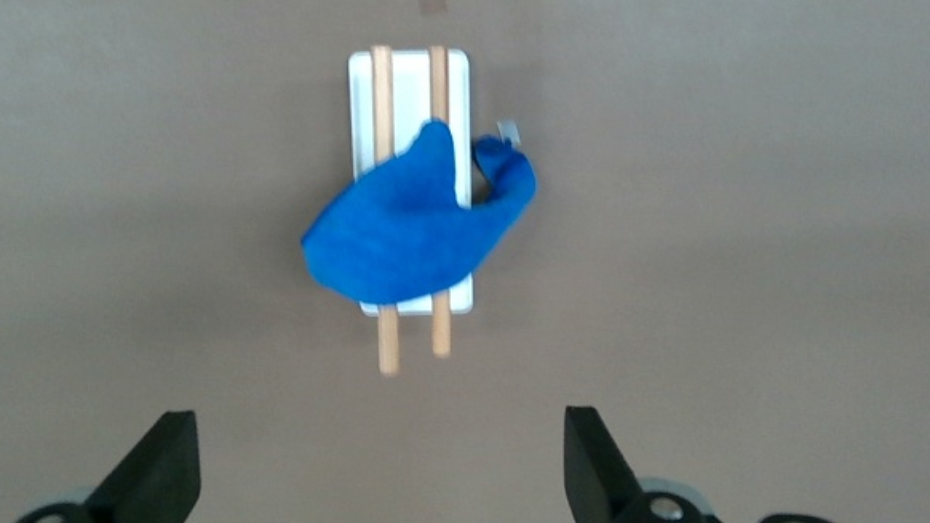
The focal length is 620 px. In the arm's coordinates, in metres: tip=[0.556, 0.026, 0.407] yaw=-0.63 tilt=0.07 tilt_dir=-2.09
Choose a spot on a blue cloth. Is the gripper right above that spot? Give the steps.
Blue cloth: at (395, 239)
Going straight down, the gripper lands at: (405, 215)
Error right in the picture ~ -0.007 m
Error up in the picture ~ -0.015 m
Picture right, in the arm's axes = (cos(yaw), sin(yaw)) = (cos(-0.63), sin(-0.63)) = (0.808, -0.589)
Picture up, in the arm's axes = (-sin(yaw), cos(yaw)) = (0.589, 0.808)
Move = error right * picture right + error up * picture up = -0.007 * (0.808, -0.589) + (-0.015) * (0.589, 0.808) = (-0.014, -0.008) m
New position = tip + move = (0.556, 0.026) + (-0.014, -0.008) = (0.542, 0.018) m
Length of the move = sqrt((-0.014)**2 + (-0.008)**2) = 0.016 m
Lined up (within 0.02 m)? 0.016 < 0.02, so yes
